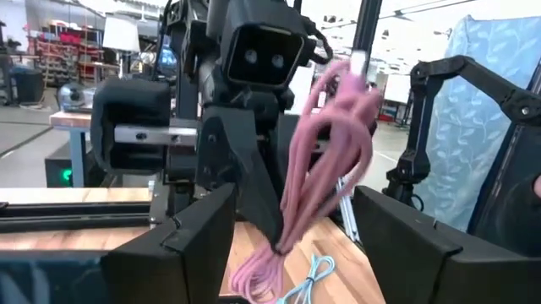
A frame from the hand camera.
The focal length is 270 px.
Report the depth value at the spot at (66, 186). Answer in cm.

Estimated at 168.5 cm.

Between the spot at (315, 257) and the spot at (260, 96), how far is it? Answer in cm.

approx 43.9 cm

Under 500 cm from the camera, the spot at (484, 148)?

yes

